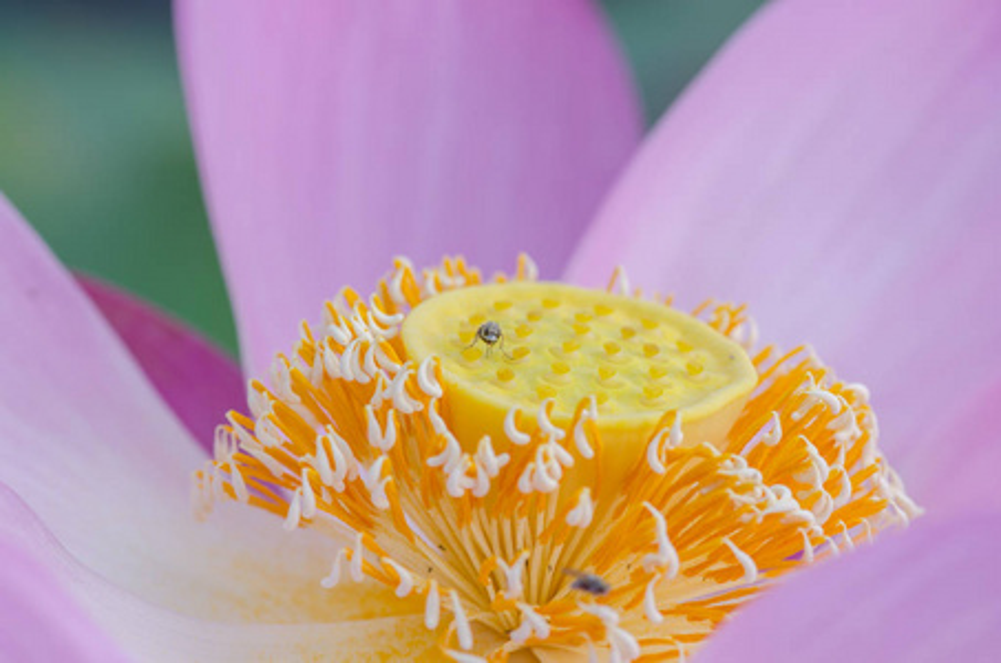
Camera distance of the yellow seed pod? Answer: 18.4 cm
How much farther into the scene does pixel 924,104 lie than the white anther at 661,546? Answer: 5.7 cm
For my depth test, please say which of the pink petal at 173,361 and the stamen at 460,622 is the farther object. Answer: the pink petal
What depth would a depth sensor at the camera report for pixel 763,200? Answer: 23.0 cm
How far is pixel 924,104 to the pink petal at 173,361? Answer: 8.2 cm
Say how far the yellow seed pod at 580,363 is from the white anther at 661,546. Answer: 2.2 cm
What's the distance from my viewpoint to pixel 997,124? Answer: 22.1 cm
